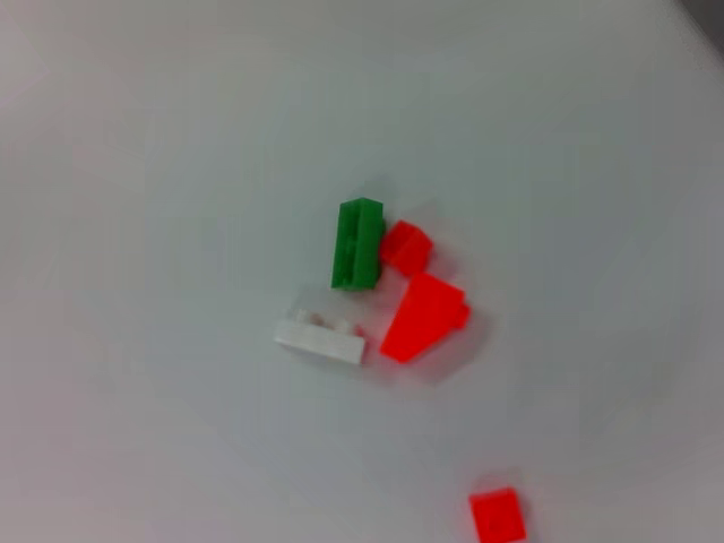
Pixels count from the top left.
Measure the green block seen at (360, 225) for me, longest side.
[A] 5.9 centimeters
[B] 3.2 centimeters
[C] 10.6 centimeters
B
